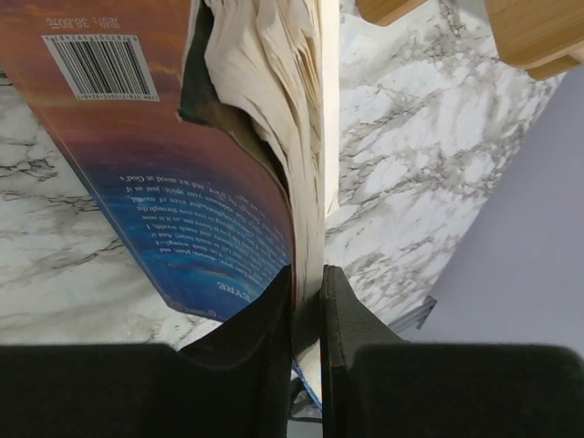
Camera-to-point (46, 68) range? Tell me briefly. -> 140 millimeters.
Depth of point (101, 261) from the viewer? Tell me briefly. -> Depth: 237 millimeters.
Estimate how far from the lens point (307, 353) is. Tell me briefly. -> 131 millimeters, roughly.
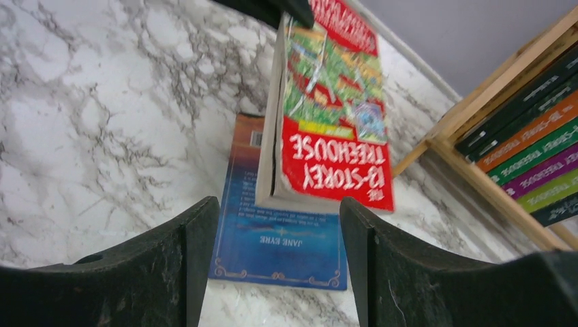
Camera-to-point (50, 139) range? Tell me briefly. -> 336 millimeters.
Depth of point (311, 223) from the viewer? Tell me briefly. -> Depth: 341 millimeters.
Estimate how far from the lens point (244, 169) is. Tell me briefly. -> 354 millimeters, roughly.
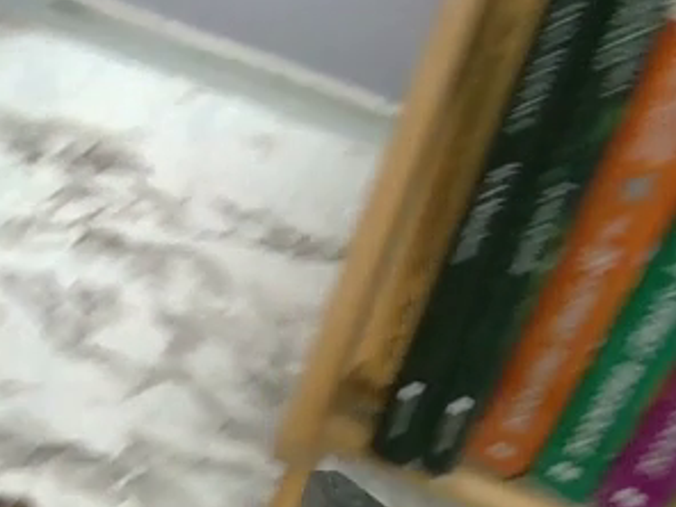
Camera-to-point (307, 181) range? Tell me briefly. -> 553 millimeters.
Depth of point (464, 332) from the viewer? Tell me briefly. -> Depth: 325 millimeters.
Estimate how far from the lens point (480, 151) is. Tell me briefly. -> 326 millimeters, roughly.
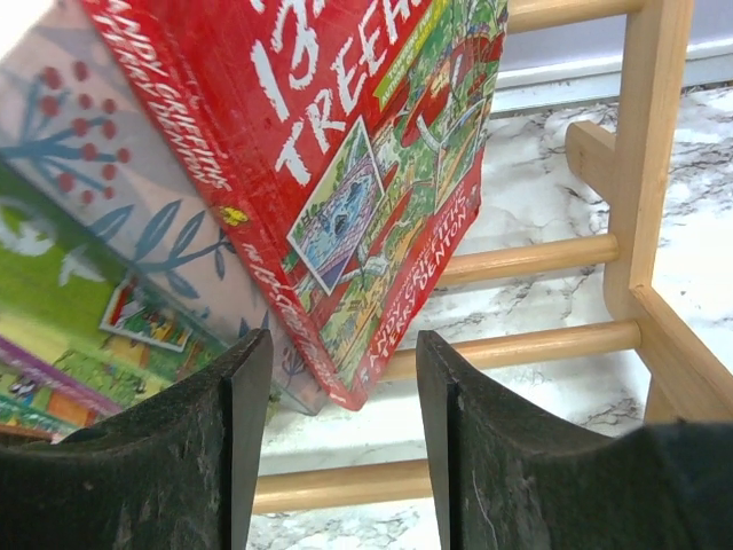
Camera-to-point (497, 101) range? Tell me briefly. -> 330 millimeters.
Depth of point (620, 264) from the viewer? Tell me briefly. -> Depth: 252 millimeters.
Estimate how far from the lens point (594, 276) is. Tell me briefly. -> 292 millimeters, roughly.
